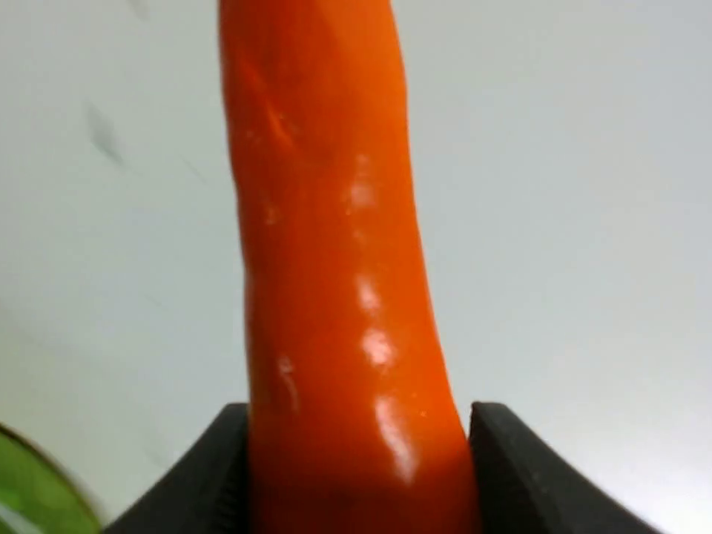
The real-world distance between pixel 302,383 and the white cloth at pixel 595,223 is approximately 23cm.
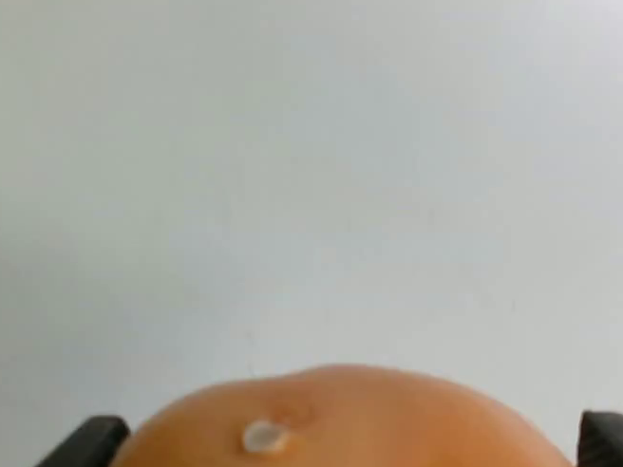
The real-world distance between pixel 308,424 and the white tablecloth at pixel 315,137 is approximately 8cm.
